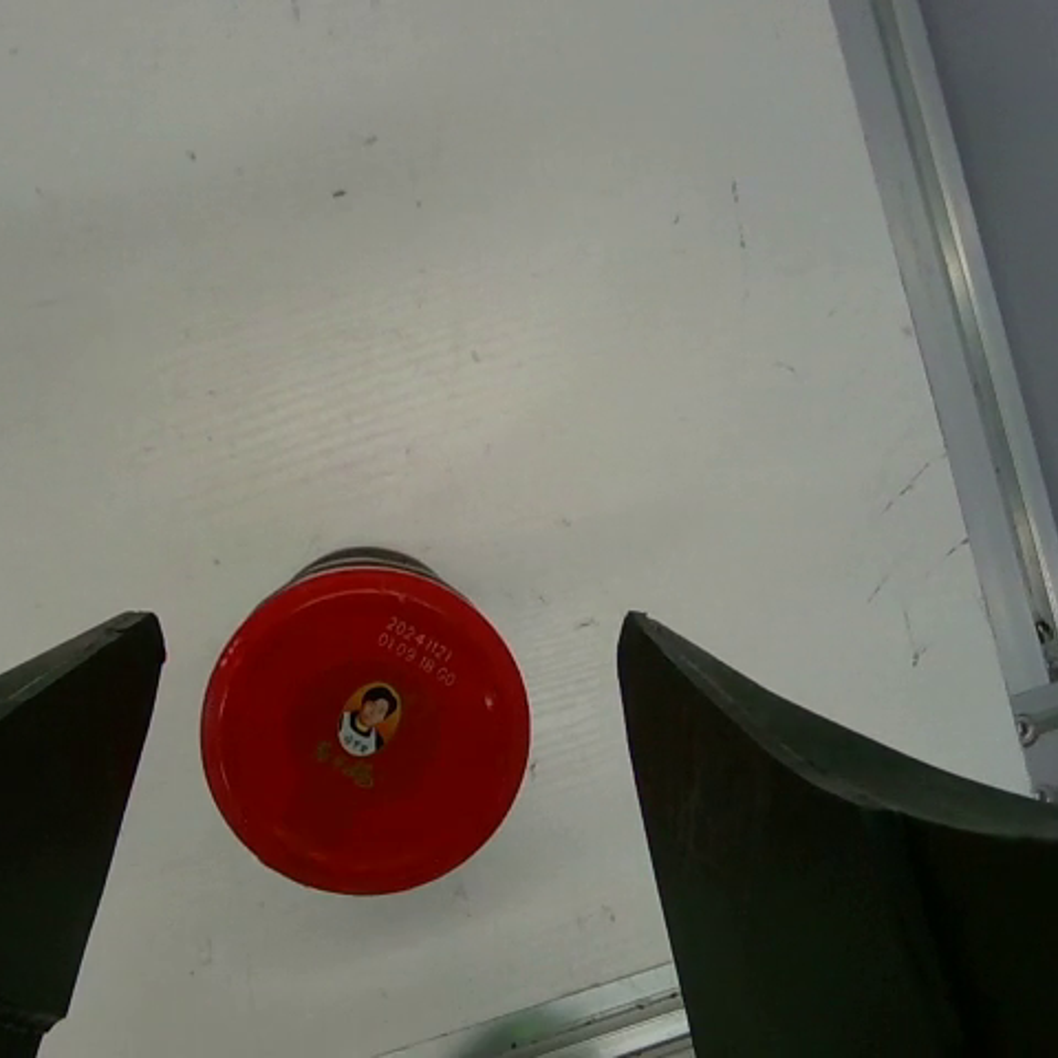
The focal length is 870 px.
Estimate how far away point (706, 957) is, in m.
0.107
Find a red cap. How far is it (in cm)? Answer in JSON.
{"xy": [366, 717], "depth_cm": 17.0}
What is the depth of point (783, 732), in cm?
9.4
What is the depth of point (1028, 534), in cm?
33.9
